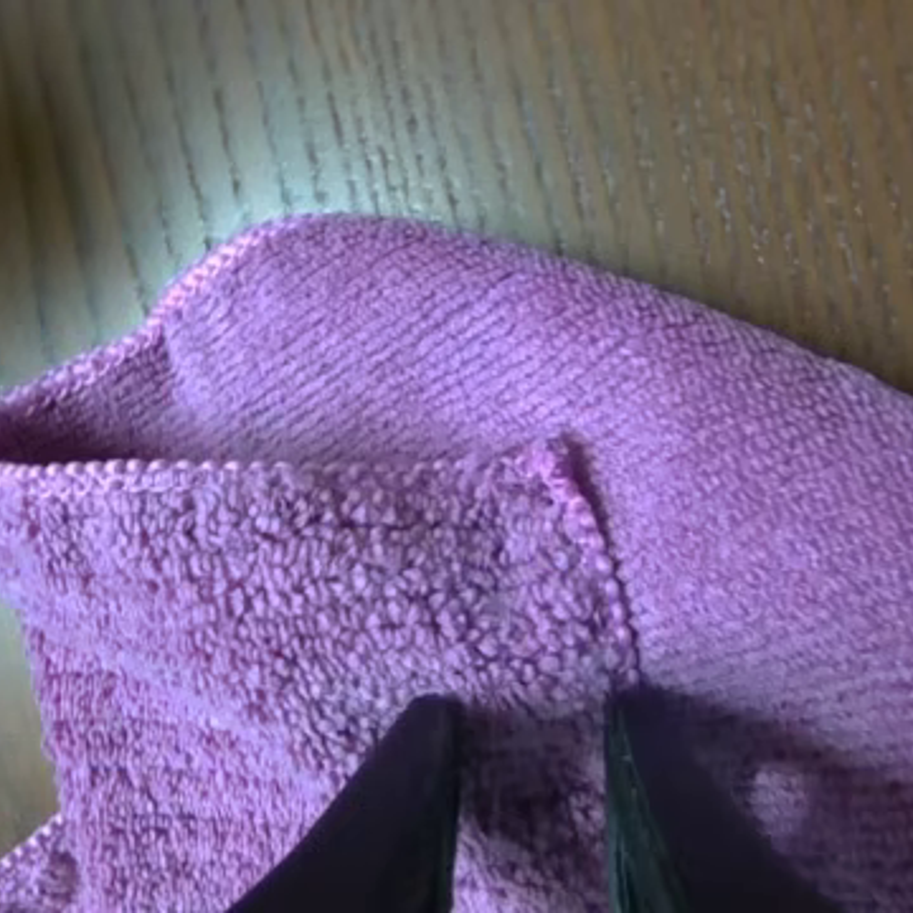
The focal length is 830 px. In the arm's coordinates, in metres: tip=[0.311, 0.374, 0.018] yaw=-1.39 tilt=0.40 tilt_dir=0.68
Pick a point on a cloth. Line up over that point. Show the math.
Cloth: pixel (434, 467)
Going straight down, the gripper lands at: (524, 742)
Error right in the image ~ -0.011 m
Error up in the image ~ 0.033 m
Image right, in the arm's axes = (cos(yaw), sin(yaw)) = (cos(-1.39), sin(-1.39)) = (0.180, -0.984)
Image up, in the arm's axes = (-sin(yaw), cos(yaw)) = (0.984, 0.180)
Move = error right * image right + error up * image up = -0.011 * (0.180, -0.984) + 0.033 * (0.984, 0.180) = (0.030, 0.017) m
Goal = tip + move = (0.311, 0.374) + (0.030, 0.017) = (0.341, 0.391) m
Distance to move = sqrt(0.030**2 + 0.017**2) = 0.034 m
Already lined up (within 0.02 m)? 0.034 >= 0.02, so no
